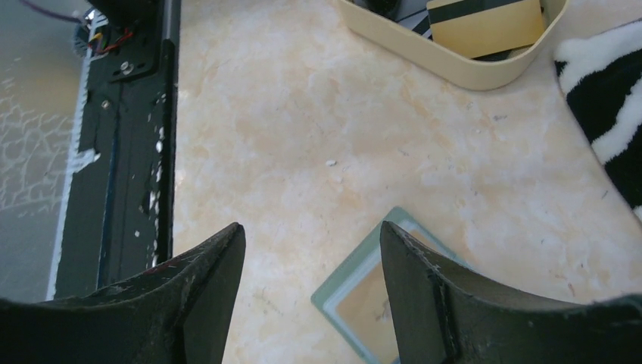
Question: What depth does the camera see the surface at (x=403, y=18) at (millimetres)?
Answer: Maybe 303 millimetres.

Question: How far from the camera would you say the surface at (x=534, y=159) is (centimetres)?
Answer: It's 25.1 centimetres away.

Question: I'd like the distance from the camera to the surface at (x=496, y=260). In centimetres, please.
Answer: Somewhere near 23.8 centimetres.

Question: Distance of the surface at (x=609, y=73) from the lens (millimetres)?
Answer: Depth: 231 millimetres.

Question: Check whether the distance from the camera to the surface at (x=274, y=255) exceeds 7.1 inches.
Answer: yes

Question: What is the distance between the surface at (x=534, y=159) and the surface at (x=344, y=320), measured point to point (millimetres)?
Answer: Best guess: 191 millimetres.

